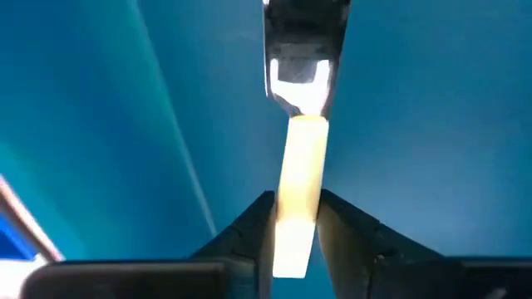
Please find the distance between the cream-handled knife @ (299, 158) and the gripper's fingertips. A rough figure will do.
2 centimetres
